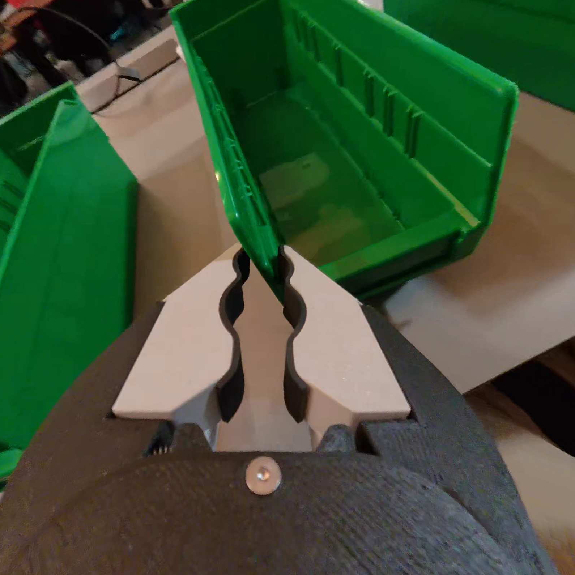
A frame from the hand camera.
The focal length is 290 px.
which one is more distant the counter at column 181, row 171 or the tilted green bin at column 335, row 139
Reply in plain English.
=> The counter is the farther one.
In this picture, how far from the camera is the surface at column 357, row 357? Reply in plain English.
=> It's roughly 7.9 centimetres from the lens.
Determine the distance from the tilted green bin at column 335, row 139 to the counter at column 181, row 171. Reply in plain English.
=> Straight line: 16.7 centimetres.
